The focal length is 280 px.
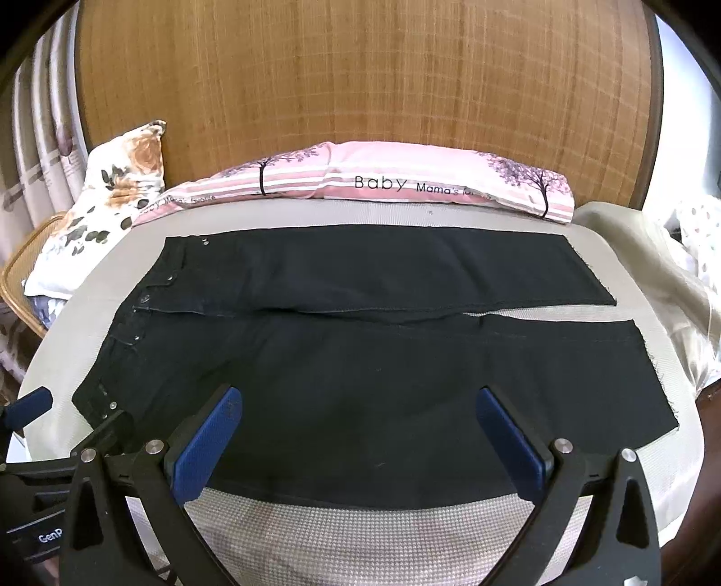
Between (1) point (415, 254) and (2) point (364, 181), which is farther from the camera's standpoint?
(2) point (364, 181)

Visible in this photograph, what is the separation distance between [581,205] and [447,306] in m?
0.660

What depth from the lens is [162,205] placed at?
52.9 centimetres

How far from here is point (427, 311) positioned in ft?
1.002

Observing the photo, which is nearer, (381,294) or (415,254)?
(381,294)

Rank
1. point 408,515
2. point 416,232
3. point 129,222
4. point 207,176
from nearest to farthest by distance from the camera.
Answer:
point 408,515
point 416,232
point 129,222
point 207,176

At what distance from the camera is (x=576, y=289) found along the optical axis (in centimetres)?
33.4

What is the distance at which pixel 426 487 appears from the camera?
0.176m

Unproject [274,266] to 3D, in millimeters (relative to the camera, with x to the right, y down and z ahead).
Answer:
(-112, -54, 358)

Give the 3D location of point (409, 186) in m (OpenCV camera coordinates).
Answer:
(0.096, -0.220, 0.473)

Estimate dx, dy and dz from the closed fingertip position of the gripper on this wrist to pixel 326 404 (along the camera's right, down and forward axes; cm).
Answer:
(-2.8, 4.9, 10.2)

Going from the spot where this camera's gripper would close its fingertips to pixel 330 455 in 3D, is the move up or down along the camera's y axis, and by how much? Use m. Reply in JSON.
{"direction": "down", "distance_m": 0.083}

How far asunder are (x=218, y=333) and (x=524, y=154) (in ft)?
2.451

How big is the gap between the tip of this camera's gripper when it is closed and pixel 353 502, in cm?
11.8

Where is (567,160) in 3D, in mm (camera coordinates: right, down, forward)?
(546, -380, 495)

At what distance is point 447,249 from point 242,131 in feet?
1.992

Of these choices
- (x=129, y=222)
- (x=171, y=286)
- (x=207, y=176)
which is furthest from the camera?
(x=207, y=176)

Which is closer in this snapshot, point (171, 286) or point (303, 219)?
point (171, 286)

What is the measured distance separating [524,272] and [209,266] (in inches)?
18.25

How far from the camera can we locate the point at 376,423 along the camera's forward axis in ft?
0.714

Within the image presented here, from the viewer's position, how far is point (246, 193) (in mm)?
517

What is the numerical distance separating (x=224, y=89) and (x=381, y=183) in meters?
0.509

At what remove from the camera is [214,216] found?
50.5 centimetres

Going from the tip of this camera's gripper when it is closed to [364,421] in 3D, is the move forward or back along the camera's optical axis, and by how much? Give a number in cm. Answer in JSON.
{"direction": "forward", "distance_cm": 9.1}

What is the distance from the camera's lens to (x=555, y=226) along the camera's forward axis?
472 millimetres

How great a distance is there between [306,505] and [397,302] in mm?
229

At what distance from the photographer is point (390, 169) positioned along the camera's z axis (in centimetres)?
46.5
